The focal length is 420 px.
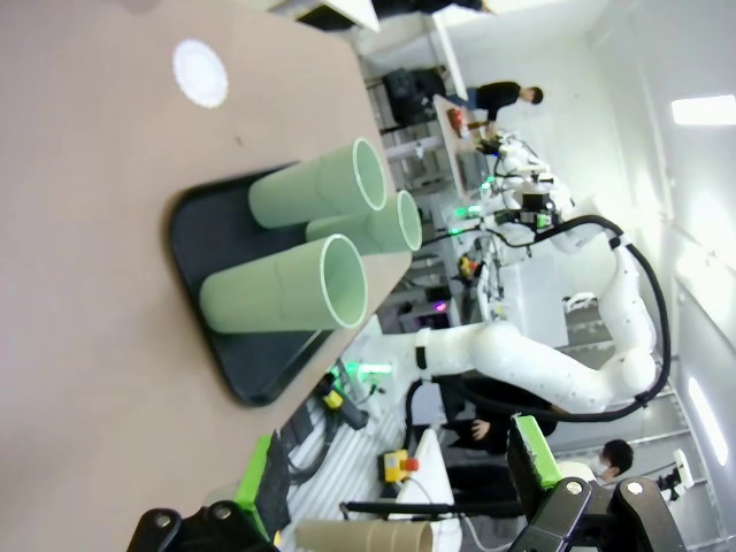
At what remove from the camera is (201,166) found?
44.7 centimetres

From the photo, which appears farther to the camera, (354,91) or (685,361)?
(685,361)

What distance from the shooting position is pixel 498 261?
109.97 inches

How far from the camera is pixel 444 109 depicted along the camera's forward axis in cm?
213.9

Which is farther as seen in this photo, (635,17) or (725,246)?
(635,17)

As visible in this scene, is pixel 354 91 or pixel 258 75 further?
pixel 354 91

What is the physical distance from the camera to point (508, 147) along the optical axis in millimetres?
2242

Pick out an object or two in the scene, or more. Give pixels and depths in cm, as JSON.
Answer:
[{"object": "coaster", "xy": [199, 74], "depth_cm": 45.2}, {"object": "cups", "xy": [286, 293], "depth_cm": 36.0}]

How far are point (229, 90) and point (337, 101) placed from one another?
0.363 metres

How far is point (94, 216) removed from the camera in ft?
1.025

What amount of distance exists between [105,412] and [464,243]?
2252 mm

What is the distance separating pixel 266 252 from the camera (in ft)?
1.767

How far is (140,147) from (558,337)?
2278mm

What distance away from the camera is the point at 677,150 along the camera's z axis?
2799 millimetres

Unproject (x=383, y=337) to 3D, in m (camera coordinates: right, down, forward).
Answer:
(0.040, 0.134, 1.030)

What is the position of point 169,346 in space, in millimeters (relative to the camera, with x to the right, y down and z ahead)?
(-192, 62, 374)

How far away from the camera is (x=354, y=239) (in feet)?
1.937

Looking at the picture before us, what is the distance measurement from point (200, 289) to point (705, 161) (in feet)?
11.505
